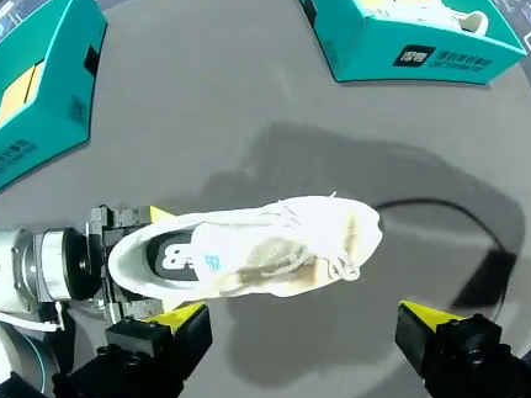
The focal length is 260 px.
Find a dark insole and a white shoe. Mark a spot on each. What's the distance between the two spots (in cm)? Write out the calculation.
Dark insole: pixel (168, 253), depth ~ 25.7 cm
White shoe: pixel (291, 247), depth ~ 24.3 cm
Gap across the image ~ 13.7 cm
Depth gap = 25.7 - 24.3 = 1.4 cm
Straight-line distance = sqrt(gap across the image**2 + depth gap**2) = sqrt(13.7**2 + 1.4**2) = 13.8 cm
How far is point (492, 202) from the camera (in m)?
0.379
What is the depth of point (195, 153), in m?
0.317
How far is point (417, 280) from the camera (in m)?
0.340
